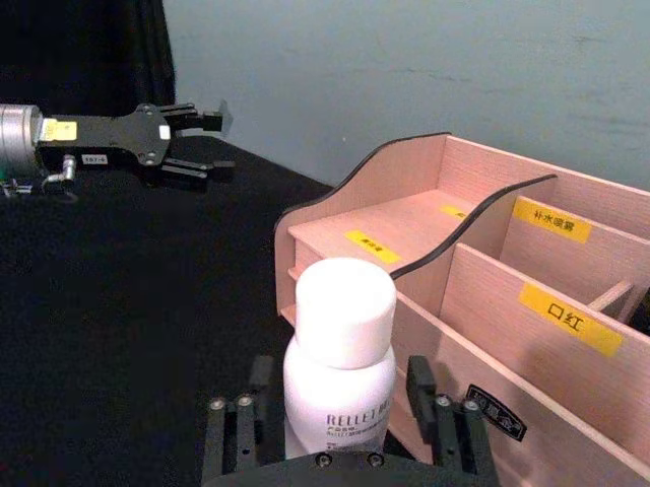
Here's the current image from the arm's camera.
Is the surface at column 47, row 216 more than 85 centimeters from where the picture was taken? Write 1 for yes and 0 for no.
0
What is the range offset of the surface at column 209, row 202 behind the surface at column 543, row 190? Roughly is fine.
by 26 centimeters
Estimate the camera's range to the surface at column 366, row 443. Roughly is fine.
15 centimeters from the camera.
